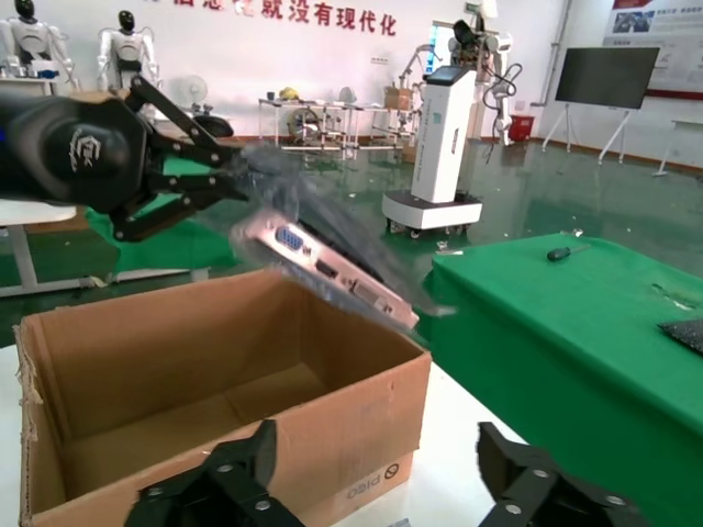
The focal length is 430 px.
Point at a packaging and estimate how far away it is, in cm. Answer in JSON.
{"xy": [140, 381], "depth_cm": 49.0}
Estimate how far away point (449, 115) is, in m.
2.84
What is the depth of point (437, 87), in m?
2.83
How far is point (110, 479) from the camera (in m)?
0.44
